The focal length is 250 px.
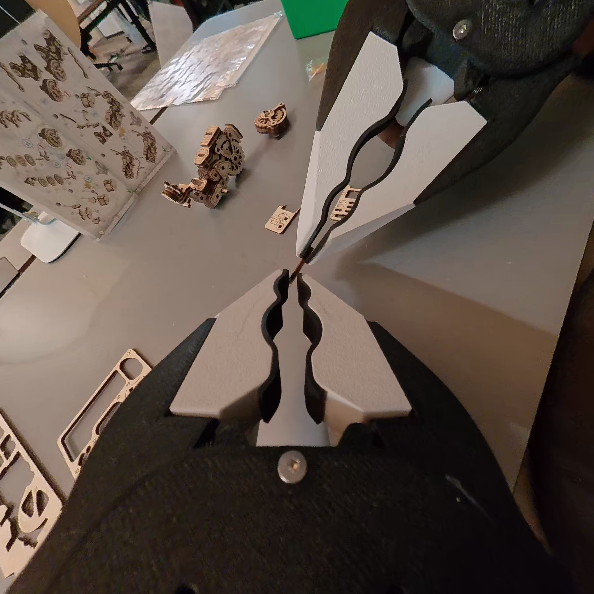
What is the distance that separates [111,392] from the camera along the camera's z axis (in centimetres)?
21.7

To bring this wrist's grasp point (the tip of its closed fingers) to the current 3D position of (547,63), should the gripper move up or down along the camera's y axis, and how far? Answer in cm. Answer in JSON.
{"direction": "up", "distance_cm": 7.5}

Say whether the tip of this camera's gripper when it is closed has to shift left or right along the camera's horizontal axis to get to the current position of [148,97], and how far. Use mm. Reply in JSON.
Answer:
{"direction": "left", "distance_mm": 304}

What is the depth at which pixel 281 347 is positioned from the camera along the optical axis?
0.179m

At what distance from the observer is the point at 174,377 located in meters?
0.073

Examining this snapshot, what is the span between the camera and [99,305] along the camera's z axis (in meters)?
0.276

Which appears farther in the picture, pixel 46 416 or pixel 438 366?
pixel 46 416

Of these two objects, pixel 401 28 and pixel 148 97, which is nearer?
pixel 401 28

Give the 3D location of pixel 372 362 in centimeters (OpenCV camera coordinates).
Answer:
(2.4, 2.1, 7.8)

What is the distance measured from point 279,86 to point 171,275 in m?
0.299

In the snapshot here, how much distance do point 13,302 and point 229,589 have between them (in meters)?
0.497

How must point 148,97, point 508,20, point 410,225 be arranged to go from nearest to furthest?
point 508,20 → point 410,225 → point 148,97

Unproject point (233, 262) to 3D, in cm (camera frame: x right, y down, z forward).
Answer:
(-5.9, -3.2, 23.2)

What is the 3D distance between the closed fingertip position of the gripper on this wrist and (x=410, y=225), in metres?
0.097

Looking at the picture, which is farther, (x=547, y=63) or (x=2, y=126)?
(x=2, y=126)

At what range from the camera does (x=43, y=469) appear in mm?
207

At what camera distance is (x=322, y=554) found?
0.131 feet

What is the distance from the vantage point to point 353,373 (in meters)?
0.075

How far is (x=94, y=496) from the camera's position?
1.93 inches

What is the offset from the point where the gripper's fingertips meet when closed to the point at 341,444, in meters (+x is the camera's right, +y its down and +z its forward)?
(0.010, 0.048, -0.095)

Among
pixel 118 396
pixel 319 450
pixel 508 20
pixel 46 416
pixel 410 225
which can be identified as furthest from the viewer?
pixel 46 416

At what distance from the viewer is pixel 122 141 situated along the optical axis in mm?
329

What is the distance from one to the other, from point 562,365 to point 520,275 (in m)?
0.051

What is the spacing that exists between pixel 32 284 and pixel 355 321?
472mm

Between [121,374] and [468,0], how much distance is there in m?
0.306

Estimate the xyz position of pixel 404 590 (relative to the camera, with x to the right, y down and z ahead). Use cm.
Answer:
(1.6, 4.3, 3.7)

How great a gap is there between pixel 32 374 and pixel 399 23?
412mm
